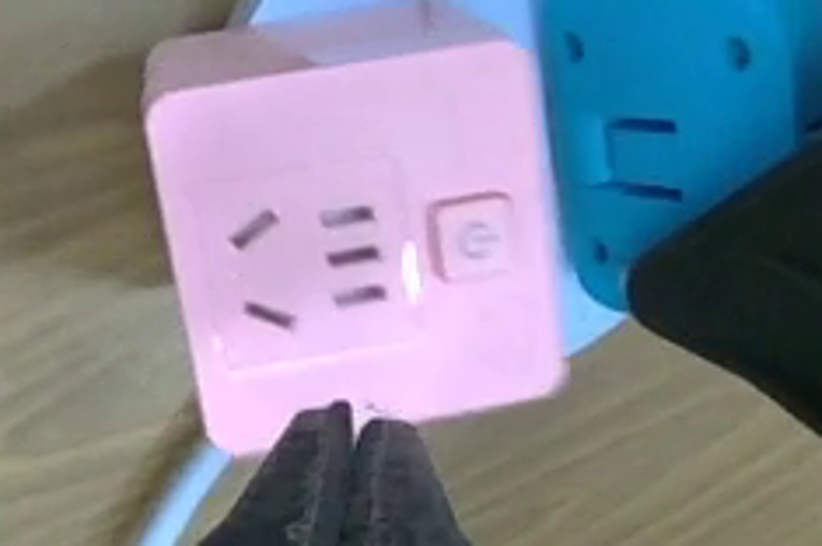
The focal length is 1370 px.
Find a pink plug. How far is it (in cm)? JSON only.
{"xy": [351, 166], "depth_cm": 20.6}
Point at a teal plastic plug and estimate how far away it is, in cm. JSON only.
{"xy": [687, 71], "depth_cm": 23.4}
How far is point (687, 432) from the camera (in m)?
0.355
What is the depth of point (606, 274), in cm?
26.3
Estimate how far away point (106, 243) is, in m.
0.280
